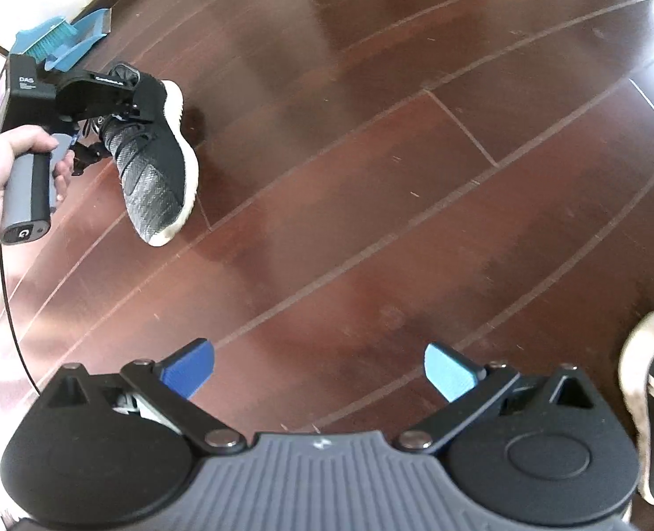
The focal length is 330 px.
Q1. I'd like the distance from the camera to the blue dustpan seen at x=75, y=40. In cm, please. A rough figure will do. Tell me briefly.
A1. 60 cm from the camera.

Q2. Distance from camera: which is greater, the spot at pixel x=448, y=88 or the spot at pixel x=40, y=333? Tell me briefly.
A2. The spot at pixel x=40, y=333.

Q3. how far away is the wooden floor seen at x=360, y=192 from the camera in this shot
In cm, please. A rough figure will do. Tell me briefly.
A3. 33 cm, roughly.

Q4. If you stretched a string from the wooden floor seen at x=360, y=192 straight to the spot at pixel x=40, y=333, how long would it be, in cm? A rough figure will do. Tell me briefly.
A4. Best guess: 63 cm.

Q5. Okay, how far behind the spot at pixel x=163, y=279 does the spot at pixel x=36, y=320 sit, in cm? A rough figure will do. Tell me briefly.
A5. That's about 8 cm.

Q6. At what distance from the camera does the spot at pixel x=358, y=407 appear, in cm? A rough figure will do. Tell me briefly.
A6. I'd say 30 cm.

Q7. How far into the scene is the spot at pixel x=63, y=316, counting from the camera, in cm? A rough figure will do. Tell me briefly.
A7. Its depth is about 43 cm.

